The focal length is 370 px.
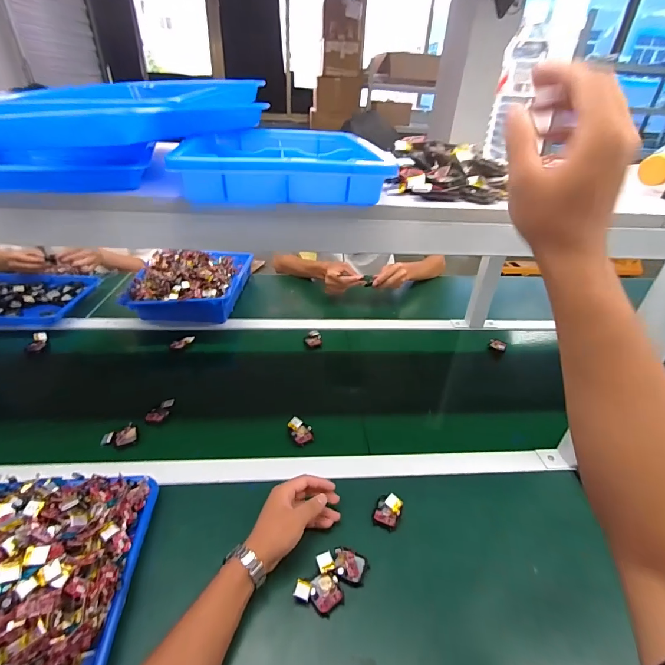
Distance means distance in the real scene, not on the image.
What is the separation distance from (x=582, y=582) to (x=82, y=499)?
0.649 metres

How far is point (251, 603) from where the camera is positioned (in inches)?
16.84

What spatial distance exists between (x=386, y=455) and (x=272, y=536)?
0.788ft

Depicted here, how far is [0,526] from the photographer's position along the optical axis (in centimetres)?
43.3

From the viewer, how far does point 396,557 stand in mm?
485

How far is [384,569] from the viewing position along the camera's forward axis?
1.548ft

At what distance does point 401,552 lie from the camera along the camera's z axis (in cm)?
49.1

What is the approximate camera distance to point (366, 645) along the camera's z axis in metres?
0.412

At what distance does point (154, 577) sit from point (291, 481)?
0.199 meters

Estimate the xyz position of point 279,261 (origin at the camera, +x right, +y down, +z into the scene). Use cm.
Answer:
(-16.6, -22.2, 115.5)

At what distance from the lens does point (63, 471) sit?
0.529 meters

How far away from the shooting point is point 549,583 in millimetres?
469

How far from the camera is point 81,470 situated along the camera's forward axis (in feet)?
1.763

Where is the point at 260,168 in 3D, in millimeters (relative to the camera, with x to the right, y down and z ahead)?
(-68, -155, 351)

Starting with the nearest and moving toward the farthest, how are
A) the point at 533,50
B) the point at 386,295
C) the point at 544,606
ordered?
the point at 544,606 → the point at 533,50 → the point at 386,295

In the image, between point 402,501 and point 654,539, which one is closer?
point 654,539

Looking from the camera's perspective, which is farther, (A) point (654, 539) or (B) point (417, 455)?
(B) point (417, 455)

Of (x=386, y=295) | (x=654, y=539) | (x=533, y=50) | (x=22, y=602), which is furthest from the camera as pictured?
(x=386, y=295)

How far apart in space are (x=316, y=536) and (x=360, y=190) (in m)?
0.436

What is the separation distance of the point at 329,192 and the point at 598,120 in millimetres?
222

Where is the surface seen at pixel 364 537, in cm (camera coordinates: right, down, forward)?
(4.3, 27.8, 50.1)

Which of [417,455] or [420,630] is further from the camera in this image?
[417,455]
